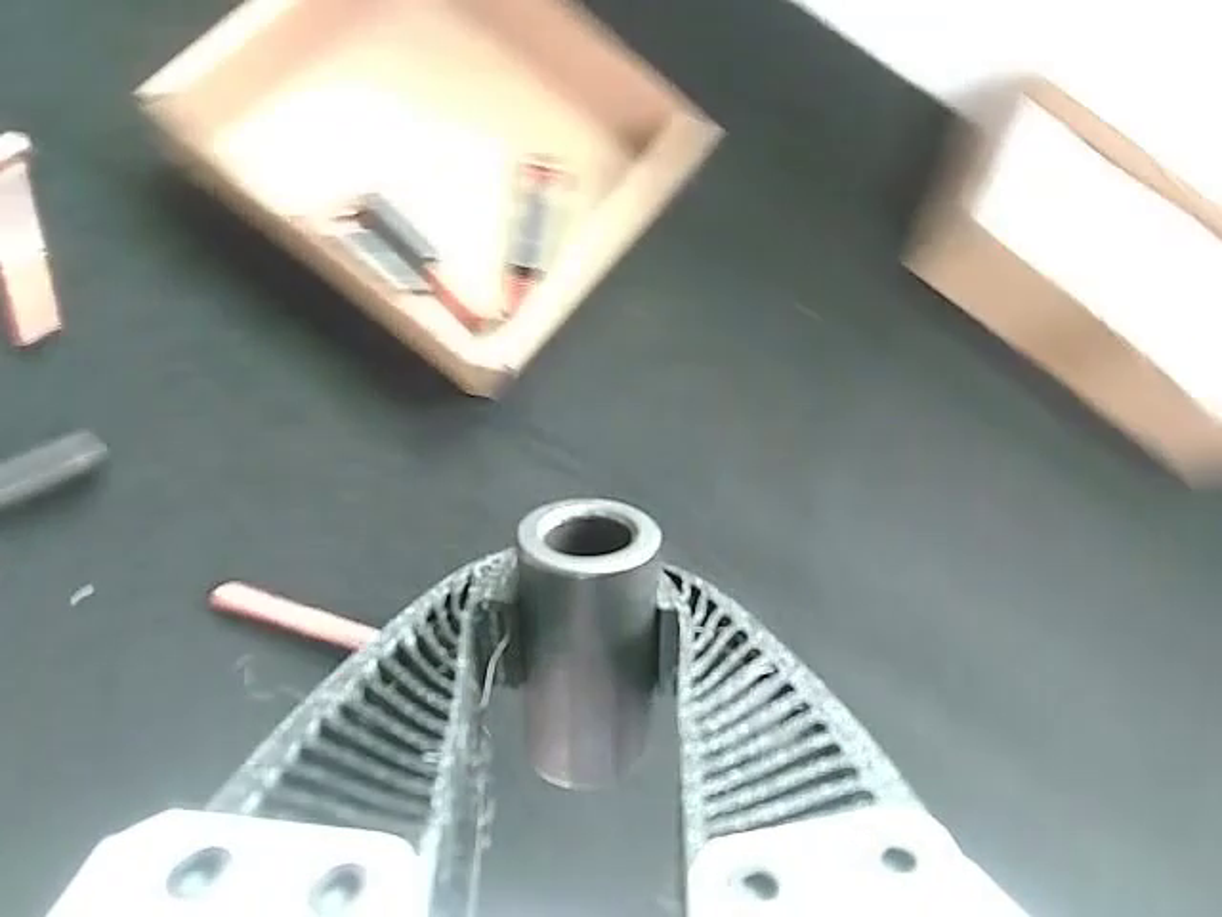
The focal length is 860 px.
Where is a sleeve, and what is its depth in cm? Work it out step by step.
Pixel: (589, 669)
Endpoints: (583, 790), (594, 500)
Size in the image = √((594 − 583)² + (790 − 500)²) = 290 px
Real size ≈ 4.4 cm
Depth = focal length × real size / size in the image = 860 × 4.4 / 290 = 13.0 cm
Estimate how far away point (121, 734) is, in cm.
29.9
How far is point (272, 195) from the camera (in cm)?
35.1
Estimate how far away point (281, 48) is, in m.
0.376
